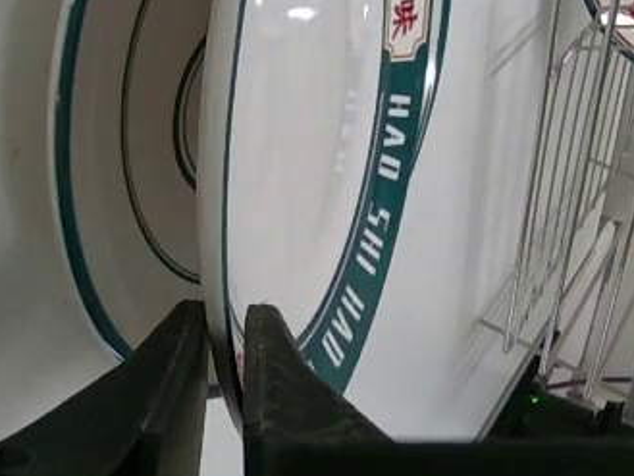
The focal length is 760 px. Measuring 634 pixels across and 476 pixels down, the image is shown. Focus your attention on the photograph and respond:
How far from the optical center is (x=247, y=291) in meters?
0.206

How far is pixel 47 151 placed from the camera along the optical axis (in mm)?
154

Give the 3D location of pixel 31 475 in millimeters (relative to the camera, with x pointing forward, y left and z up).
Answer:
(65, 25, -21)

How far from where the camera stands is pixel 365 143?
25.2 centimetres

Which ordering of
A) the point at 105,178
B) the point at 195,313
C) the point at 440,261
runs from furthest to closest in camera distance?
the point at 440,261 > the point at 105,178 > the point at 195,313

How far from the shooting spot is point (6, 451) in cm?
7.5

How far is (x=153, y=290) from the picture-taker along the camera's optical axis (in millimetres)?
188

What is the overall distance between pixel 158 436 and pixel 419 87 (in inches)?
7.87

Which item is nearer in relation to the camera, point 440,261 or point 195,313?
point 195,313

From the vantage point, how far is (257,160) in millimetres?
204

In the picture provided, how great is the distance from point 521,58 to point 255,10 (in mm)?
278

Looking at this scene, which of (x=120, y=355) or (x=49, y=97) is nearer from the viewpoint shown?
(x=49, y=97)

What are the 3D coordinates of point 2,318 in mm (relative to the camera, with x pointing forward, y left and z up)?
(160, 69, -18)

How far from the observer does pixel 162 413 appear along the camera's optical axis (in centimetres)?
9.3

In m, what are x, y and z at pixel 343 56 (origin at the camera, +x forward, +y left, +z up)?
(0.229, -0.008, 0.055)

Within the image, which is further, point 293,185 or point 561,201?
point 561,201

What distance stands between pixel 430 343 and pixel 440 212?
9.1cm

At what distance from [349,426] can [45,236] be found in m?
0.104

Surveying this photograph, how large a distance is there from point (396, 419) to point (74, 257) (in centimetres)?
30.1

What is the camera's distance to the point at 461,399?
0.554 m

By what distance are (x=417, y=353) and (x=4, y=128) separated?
31.8 centimetres

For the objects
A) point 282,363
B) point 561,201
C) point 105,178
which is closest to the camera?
point 282,363

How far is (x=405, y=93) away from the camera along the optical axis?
0.860ft
